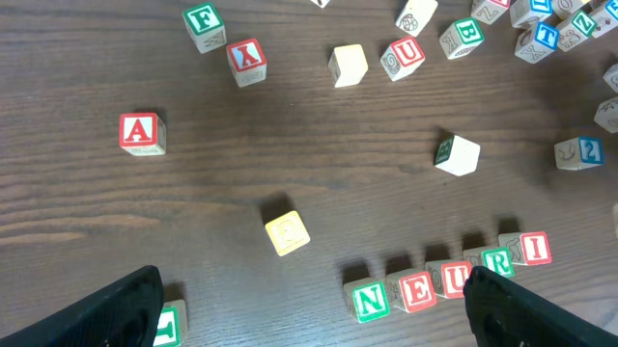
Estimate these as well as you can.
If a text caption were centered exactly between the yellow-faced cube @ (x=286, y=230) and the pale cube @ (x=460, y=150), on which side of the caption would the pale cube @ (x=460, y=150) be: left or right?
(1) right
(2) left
(1)
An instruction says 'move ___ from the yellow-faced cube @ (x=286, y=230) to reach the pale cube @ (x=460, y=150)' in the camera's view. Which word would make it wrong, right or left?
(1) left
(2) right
(1)
